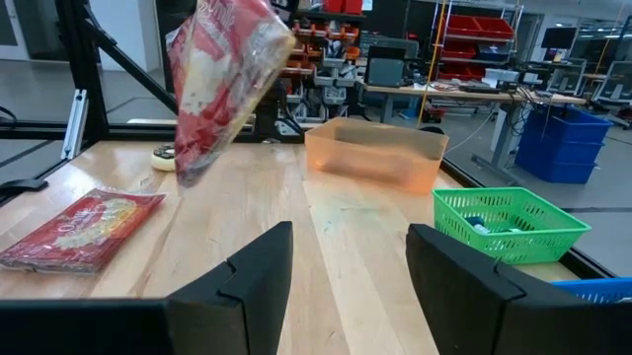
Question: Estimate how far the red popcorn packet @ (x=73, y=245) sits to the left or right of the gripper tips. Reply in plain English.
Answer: The off-center distance of the red popcorn packet @ (x=73, y=245) from the gripper centerline is 11.1 inches left.

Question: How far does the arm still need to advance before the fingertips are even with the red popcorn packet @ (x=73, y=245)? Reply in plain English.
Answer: For the fingertips to be even with the red popcorn packet @ (x=73, y=245), the arm must advance 8.1 inches.

